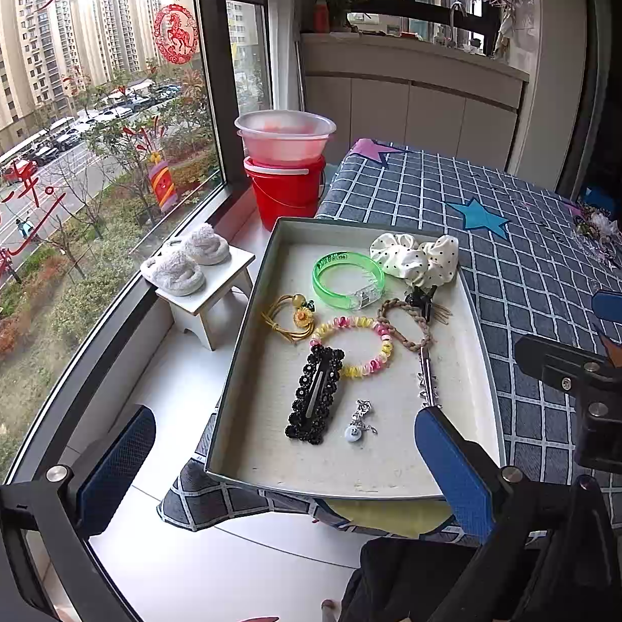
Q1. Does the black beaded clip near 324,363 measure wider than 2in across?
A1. No.

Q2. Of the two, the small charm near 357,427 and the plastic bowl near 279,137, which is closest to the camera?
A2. The small charm.

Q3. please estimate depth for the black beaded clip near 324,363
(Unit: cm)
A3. 25cm.

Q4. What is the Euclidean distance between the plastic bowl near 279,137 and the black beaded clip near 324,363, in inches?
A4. 38in.

